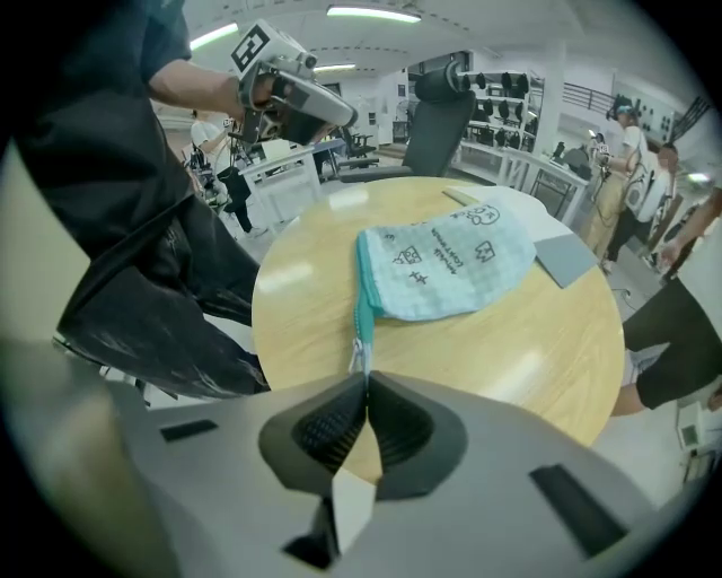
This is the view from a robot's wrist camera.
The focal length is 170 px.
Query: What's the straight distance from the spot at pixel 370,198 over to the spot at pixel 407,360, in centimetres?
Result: 33.0cm
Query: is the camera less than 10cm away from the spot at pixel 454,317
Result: no
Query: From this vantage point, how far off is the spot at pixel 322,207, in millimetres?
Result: 336mm
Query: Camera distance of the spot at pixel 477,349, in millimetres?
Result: 134mm
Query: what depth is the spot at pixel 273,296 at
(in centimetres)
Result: 19.1cm
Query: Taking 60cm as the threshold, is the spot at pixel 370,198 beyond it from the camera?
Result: no
